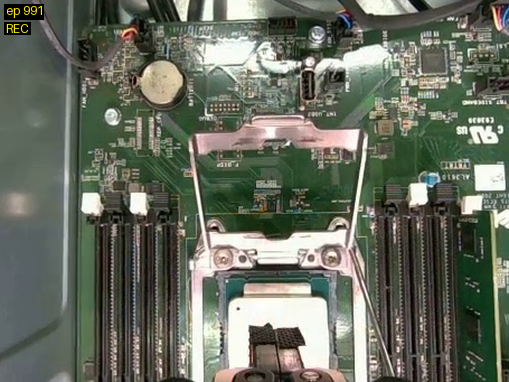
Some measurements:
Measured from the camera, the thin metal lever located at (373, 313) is 19.3 cm away.
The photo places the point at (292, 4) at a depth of 16.9 cm.
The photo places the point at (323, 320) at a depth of 18.8 cm.
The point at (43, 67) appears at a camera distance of 17.5 cm.
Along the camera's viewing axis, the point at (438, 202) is 18.3 cm out.
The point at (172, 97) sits 19.5 cm from the camera.
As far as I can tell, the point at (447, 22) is 19.9 cm from the camera.
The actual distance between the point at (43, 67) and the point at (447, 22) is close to 17.8 cm.
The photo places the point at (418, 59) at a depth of 19.8 cm.
